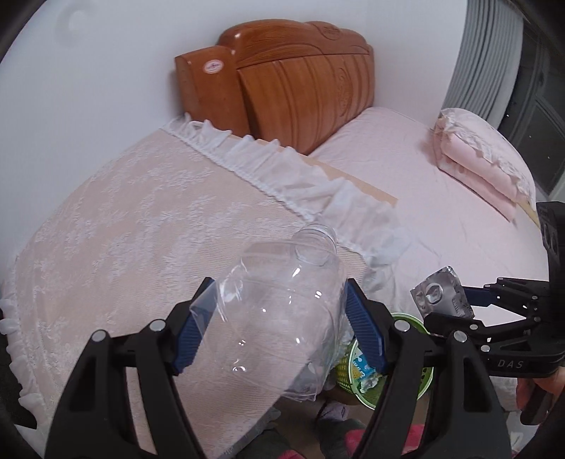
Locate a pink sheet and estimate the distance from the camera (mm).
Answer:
(441, 219), 704 mm

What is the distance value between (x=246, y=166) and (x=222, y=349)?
0.300m

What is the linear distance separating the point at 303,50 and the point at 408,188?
0.705 metres

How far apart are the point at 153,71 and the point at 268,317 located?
591mm

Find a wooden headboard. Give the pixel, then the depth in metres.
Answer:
(292, 88), 0.614 metres

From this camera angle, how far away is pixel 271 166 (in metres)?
0.344

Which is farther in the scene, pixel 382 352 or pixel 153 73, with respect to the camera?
pixel 153 73

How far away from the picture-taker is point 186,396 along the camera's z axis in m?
0.156

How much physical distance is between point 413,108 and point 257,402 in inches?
73.22

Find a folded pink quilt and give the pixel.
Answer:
(484, 159)

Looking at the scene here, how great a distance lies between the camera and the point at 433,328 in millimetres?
114

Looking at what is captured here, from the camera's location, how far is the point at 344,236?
0.878ft

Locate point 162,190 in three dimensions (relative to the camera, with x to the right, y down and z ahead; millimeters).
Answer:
(-199, -69, 333)

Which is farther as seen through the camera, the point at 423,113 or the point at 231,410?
the point at 423,113

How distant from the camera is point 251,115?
1.811 feet

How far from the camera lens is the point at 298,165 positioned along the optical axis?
0.342 meters

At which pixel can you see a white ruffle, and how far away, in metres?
[284,171], 0.336 metres

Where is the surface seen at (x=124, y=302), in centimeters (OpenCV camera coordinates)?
(-19.4, 9.2, 21.4)

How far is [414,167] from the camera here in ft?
2.943

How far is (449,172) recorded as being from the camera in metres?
0.880

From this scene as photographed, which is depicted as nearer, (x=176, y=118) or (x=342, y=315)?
(x=342, y=315)
